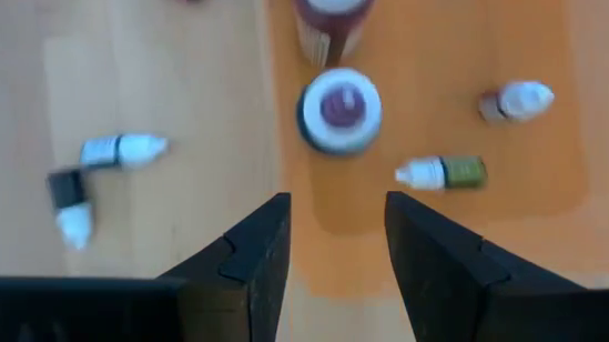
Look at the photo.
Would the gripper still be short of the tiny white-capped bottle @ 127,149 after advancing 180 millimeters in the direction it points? No
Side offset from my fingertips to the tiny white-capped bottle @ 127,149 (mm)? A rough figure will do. Left by 110 millimeters
